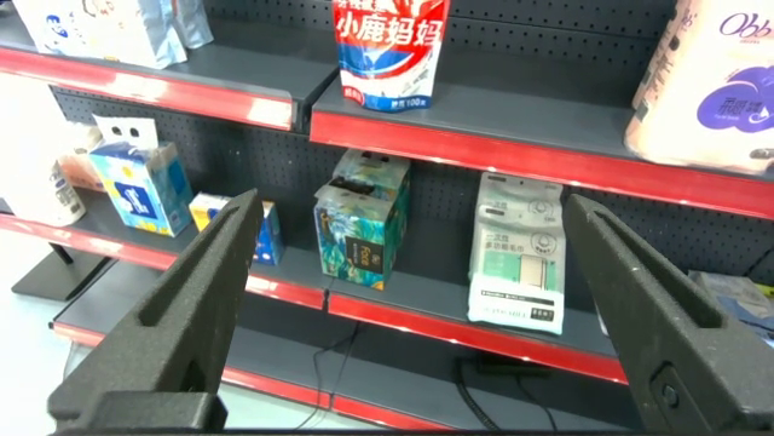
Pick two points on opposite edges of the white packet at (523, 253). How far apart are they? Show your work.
Physical span: about 17.6 cm
Endpoints: (472, 248), (565, 258)
Apparent span = sqrt((565 - 472)^2 + (258 - 248)^2) = 94 px
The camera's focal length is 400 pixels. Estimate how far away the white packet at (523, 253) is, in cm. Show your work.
Depth = focal length * physical span / apparent span = 400 * 17.6 / 94 = 74.9 cm
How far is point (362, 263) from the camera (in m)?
0.747
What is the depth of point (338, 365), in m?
1.019
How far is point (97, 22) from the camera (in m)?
0.532
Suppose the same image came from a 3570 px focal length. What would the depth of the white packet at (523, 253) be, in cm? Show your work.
Depth = focal length * physical span / apparent span = 3570 * 17.6 / 94 = 668.4 cm
